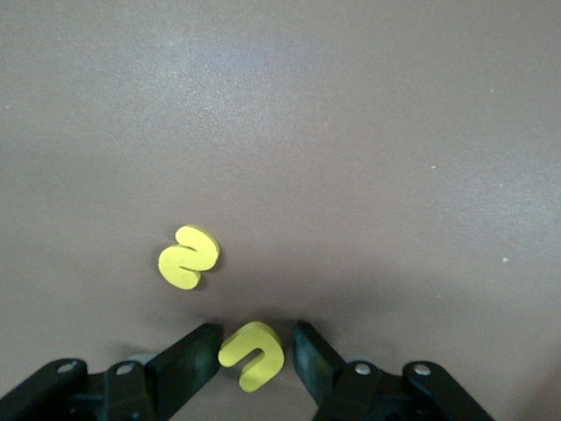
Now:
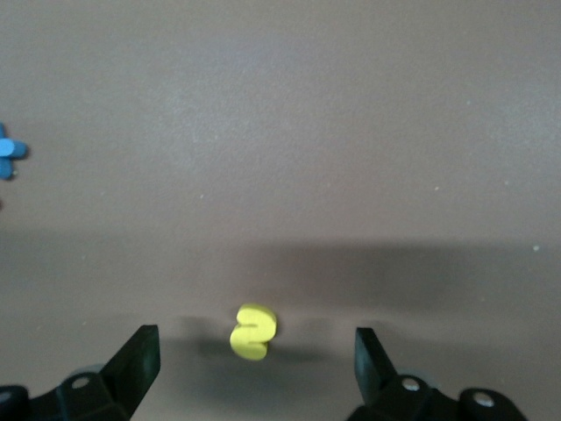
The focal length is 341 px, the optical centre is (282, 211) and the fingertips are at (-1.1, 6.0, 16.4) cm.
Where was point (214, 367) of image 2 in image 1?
[134, 282]
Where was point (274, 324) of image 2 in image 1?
[216, 255]
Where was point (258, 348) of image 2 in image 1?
[188, 276]
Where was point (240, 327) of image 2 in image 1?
[177, 246]
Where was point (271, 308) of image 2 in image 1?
[217, 238]
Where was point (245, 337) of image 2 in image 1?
[178, 259]
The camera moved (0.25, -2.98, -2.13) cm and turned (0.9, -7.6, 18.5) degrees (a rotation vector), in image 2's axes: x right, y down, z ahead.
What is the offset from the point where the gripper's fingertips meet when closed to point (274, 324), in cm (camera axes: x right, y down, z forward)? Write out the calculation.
In image 1: (216, 255)
Lens distortion: small
With the camera's turn undone = (216, 255) rotated by (-0.9, 7.6, -18.5) degrees = (279, 271)
Shift in y = 271 - 324 = -53 px
Pixels from centre = 271 - 211 = 60 px
Depth = (focal length · move down - pixels from centre · move ahead) / shift = (341 · (-2.98) - 60 · (-2.13)) / (-53) = (-1016.18 - (-127.8)) / (-53) = -888.38 / (-53) = 16.8 cm
Right of the camera = (x - centre x) · depth / focal length = (274 - 282) · 16.8 / 341 = -0.4 cm
Down from the camera = (y - centre y) · depth / focal length = (324 - 211) · 16.8 / 341 = 5.6 cm
Offset = (right, down, depth) - fingertips = (-0.4, 5.6, 16.8) - (-1.1, 6.0, 16.4) = (0.7, -0.4, 0.4) cm
Is that point where the fingertips would close? yes
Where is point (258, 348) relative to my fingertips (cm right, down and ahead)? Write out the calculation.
In image 1: (188, 276)
Lens distortion: small
With the camera's turn undone = (188, 276) rotated by (-0.9, 7.6, -18.5) degrees = (260, 299)
Shift in y = 299 - 348 = -49 px
Pixels from centre = 299 - 211 = 88 px
Depth = (focal length · move down - pixels from centre · move ahead) / shift = (341 · (-2.98) - 88 · (-2.13)) / (-49) = (-1016.18 - (-187.44)) / (-49) = -828.74 / (-49) = 16.9 cm
Right of the camera = (x - centre x) · depth / focal length = (258 - 282) · 16.9 / 341 = -1.2 cm
Down from the camera = (y - centre y) · depth / focal length = (348 - 211) · 16.9 / 341 = 6.8 cm
Offset = (right, down, depth) - fingertips = (-1.2, 6.8, 16.9) - (-1.1, 6.0, 16.4) = (-0.1, 0.8, 0.5) cm
Is that point where the fingertips would close? maybe
